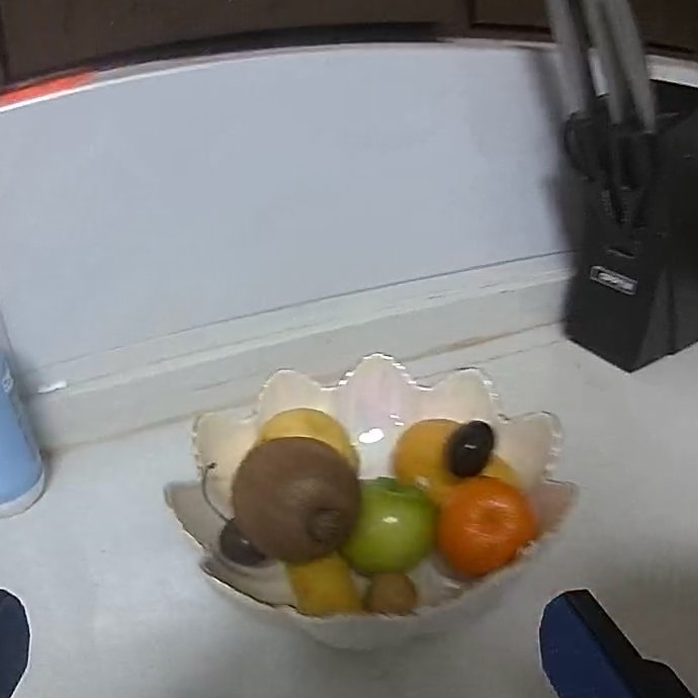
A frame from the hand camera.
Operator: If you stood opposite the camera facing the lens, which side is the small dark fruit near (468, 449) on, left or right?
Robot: Left
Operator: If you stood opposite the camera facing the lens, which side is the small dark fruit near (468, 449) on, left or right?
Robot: Left
